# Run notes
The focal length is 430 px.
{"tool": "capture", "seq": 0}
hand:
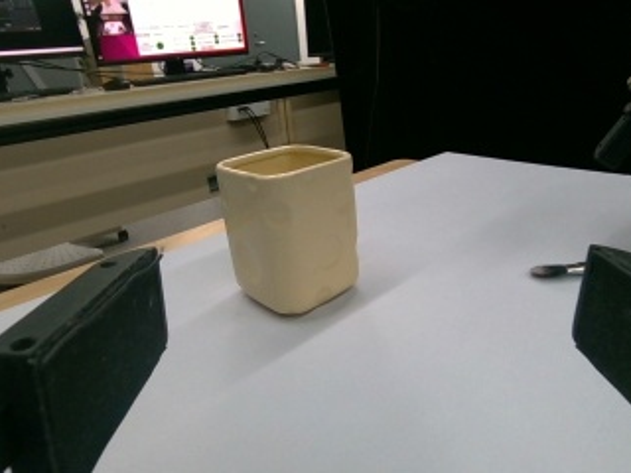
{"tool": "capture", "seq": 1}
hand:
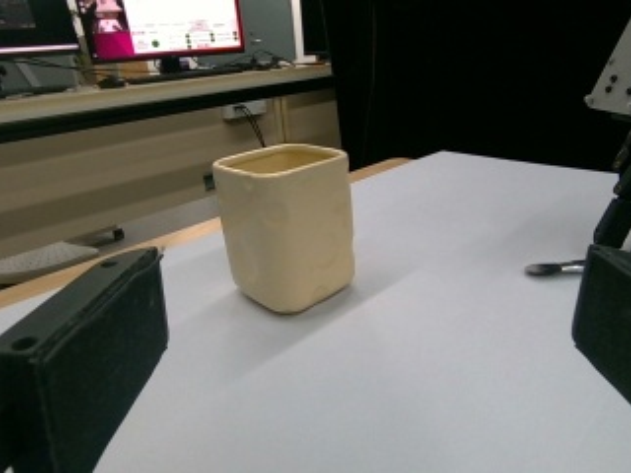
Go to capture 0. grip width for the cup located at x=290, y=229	10cm
